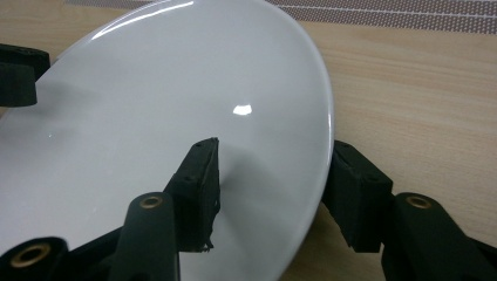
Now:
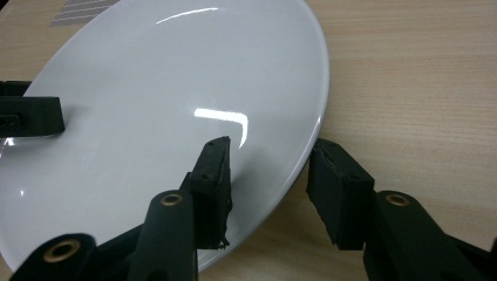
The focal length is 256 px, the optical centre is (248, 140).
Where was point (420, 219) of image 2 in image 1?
on the gripper
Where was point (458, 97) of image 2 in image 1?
out of view
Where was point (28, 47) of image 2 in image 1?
[37, 23]
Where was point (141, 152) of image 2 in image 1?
hidden
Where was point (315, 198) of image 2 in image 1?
on the gripper
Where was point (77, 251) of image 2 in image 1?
on the gripper
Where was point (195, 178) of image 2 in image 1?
on the gripper
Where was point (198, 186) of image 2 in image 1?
on the gripper
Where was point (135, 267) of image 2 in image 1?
on the gripper
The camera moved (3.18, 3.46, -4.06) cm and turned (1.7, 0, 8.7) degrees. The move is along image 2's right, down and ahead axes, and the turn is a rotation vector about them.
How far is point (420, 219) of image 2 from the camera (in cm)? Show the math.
In image 1: it moves with the camera, so can't triangulate
Depth ≈ 6.0 cm
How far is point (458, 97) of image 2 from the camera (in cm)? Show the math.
In image 1: out of view, so can't triangulate
Depth ≈ 12.8 cm
